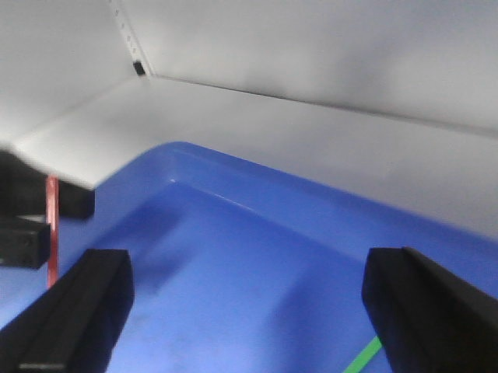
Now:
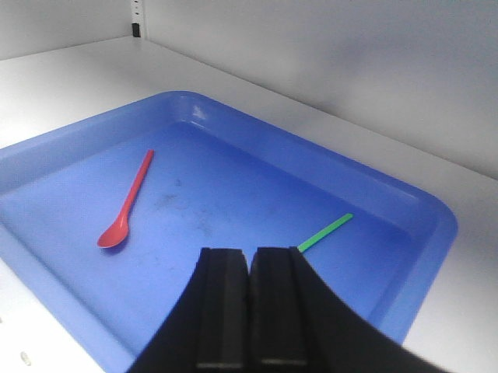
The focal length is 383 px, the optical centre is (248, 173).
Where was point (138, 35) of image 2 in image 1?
[143, 73]
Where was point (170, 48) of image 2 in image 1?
[176, 78]
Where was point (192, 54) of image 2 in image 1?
[199, 78]
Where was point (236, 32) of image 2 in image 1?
[234, 41]
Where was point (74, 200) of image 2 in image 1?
hidden
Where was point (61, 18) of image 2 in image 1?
[55, 82]
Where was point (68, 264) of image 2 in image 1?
out of view
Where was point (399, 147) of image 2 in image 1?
[487, 147]
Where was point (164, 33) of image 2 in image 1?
[166, 64]
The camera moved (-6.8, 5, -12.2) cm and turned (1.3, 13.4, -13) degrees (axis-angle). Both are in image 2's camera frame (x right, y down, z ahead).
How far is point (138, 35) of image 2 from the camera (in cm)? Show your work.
Same point in image 1: (143, 73)
Lens distortion: small
With the camera's turn undone = (143, 73) rotated by (-1.3, -13.4, 13) degrees = (68, 40)
Shift in x = 68 − 138 = -70 px
Pixels from centre = 68 − 248 = -180 px
Depth = (focal length × move right − pixels from centre × move ahead) ÷ shift = (383 × (-6.8) − (-180) × (-12.2)) ÷ (-70) = (-2604.4 − 2196) ÷ (-70) = -4800.4 ÷ (-70) = 68.6 cm
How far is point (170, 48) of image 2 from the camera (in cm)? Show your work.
Same point in image 1: (176, 78)
Lens distortion: small
With the camera's turn undone = (176, 78) rotated by (-1.3, -13.4, 13) degrees = (103, 56)
Shift in x = 103 − 170 = -67 px
Pixels from centre = 103 − 248 = -145 px
Depth = (focal length × move right − pixels from centre × move ahead) ÷ shift = (383 × (-6.8) − (-145) × (-12.2)) ÷ (-67) = (-2604.4 − 1769) ÷ (-67) = -4373.4 ÷ (-67) = 65.3 cm
